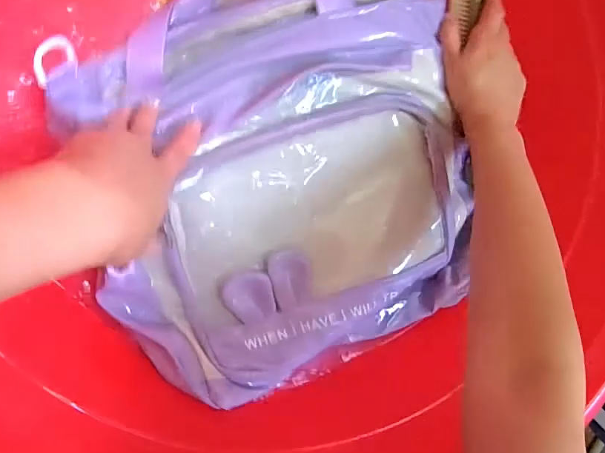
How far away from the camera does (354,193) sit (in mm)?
412

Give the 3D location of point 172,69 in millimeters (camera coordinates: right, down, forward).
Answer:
(-95, -127, 337)

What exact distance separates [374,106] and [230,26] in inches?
5.27

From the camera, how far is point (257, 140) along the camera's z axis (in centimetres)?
35.5

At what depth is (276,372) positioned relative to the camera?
1.285ft

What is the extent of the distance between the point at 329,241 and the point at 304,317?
7.6 cm

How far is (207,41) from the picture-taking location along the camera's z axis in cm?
33.5

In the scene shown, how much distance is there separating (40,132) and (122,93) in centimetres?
7.1

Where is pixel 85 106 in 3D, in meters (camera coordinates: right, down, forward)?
(-0.157, -0.097, 0.310)

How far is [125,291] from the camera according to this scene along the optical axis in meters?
0.347

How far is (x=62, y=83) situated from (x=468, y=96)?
0.333 m

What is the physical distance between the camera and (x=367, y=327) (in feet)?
1.400

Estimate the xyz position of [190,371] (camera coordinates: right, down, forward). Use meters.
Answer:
(-0.089, 0.118, 0.348)

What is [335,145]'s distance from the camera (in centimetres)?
38.5

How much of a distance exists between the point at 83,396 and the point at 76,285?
0.324 ft

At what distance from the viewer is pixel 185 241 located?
0.358 metres

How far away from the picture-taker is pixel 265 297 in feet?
1.314

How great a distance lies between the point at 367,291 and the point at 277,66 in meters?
0.207
